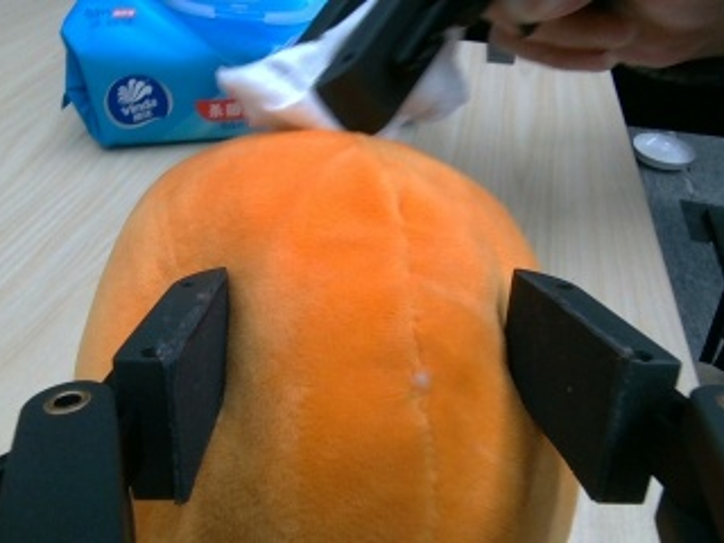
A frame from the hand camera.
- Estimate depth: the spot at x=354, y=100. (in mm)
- 123 mm from the camera.
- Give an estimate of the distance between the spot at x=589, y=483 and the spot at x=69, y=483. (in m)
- Close to 0.07 m.
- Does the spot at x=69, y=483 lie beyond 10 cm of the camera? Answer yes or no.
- no
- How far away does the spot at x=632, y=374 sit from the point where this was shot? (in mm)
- 69 mm or so.
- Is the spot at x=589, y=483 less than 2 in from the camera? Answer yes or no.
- no
